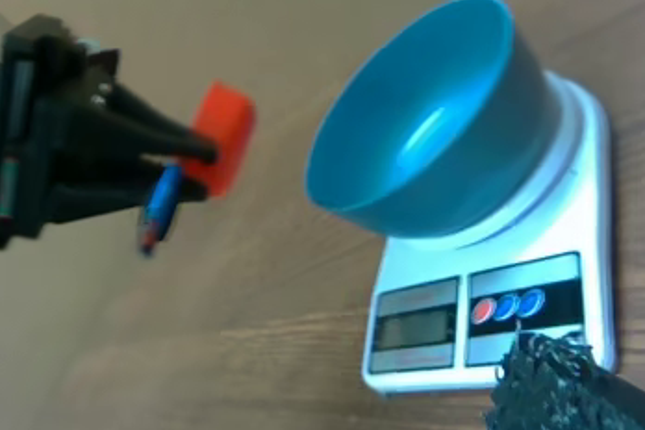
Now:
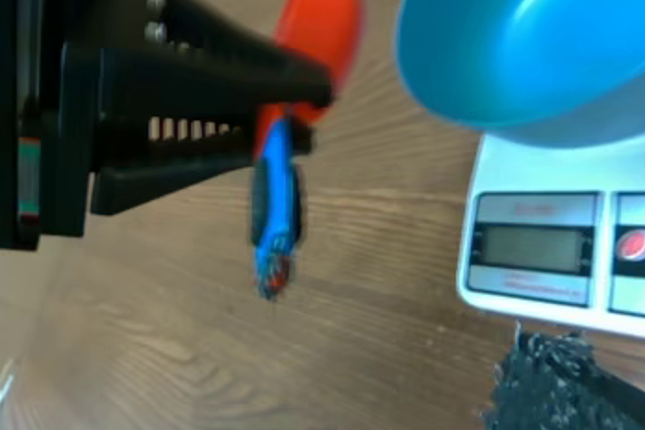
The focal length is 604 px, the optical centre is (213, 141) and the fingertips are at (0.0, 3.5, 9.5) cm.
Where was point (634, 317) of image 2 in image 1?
[483, 367]
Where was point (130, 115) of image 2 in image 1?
[75, 147]
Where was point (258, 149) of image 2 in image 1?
[162, 180]
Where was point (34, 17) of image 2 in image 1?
[23, 83]
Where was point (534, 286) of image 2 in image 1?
[417, 359]
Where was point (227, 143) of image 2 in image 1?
[141, 182]
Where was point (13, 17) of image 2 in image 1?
[11, 82]
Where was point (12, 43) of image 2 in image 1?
[7, 98]
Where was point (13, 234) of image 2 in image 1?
out of view
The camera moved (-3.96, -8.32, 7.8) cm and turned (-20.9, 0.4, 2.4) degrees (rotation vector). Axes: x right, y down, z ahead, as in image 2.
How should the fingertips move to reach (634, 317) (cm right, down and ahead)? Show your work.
Same point in image 1: (483, 367)
Lens distortion: small
Corrected for the turn = (483, 367) rotated by (20.9, -0.4, -2.4) degrees = (466, 126)
Parallax in y = 126 - 317 = -191 px
Pixels from centre = 126 - 141 = -15 px
Depth = (focal length × move down - pixels from centre × move ahead) / parallax = (604 × (-8.32) - (-15) × 7.8) / (-191) = (-5025.28 - (-117)) / (-191) = -4908.28 / (-191) = 25.7 cm
Right of the camera ≈ 18.2 cm
Down from the camera ≈ 7.6 cm
Offset = (right, down, depth) - fingertips = (18.2, 7.6, 25.7) - (0.0, 3.5, 9.5) = (18.2, 4.1, 16.2) cm
Would the fingertips close on that exact spot? no
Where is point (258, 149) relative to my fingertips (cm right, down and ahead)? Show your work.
Same point in image 1: (162, 180)
Lens distortion: small
Corrected for the turn = (162, 180) rotated by (20.9, -0.4, -2.4) degrees = (152, -44)
Parallax in y = -44 - 149 = -193 px
Pixels from centre = -44 - 141 = -185 px
Depth = (focal length × move down - pixels from centre × move ahead) / parallax = (604 × (-8.32) - (-185) × 7.8) / (-193) = (-5025.28 - (-1443)) / (-193) = -3582.28 / (-193) = 18.6 cm
Right of the camera = (x - centre x) × depth / focal length = (258 - 213) × 18.6 / 604 = 1.4 cm
Down from the camera = (y - centre y) × depth / focal length = (149 - 141) × 18.6 / 604 = 0.2 cm
Offset = (right, down, depth) - fingertips = (1.4, 0.2, 18.6) - (0.0, 3.5, 9.5) = (1.4, -3.3, 9.1) cm
Would the fingertips close on that exact spot? no
